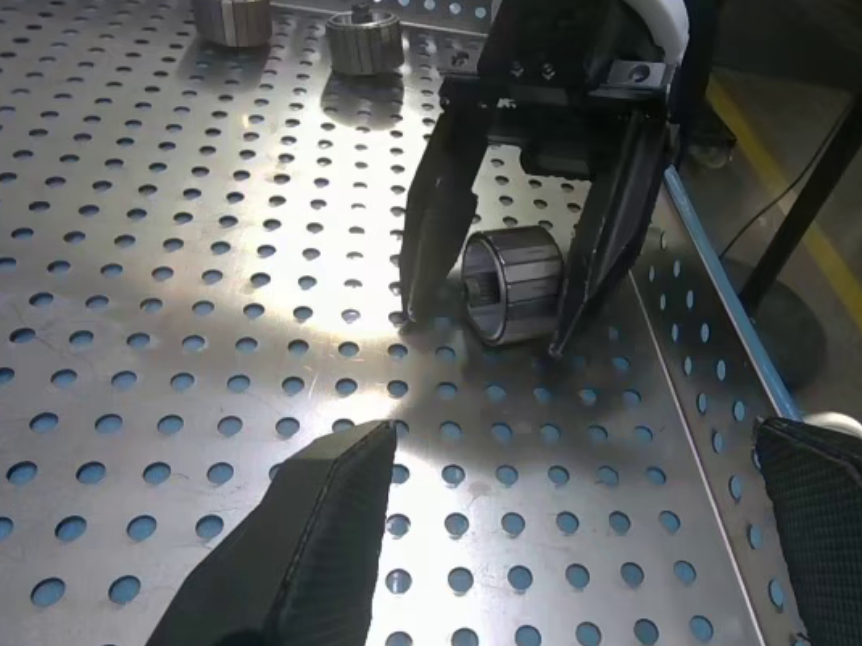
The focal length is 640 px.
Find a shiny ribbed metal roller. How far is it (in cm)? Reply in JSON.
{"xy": [232, 20], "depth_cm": 29.8}
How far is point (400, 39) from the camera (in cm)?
31.5
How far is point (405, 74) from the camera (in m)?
0.326
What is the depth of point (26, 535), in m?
0.142
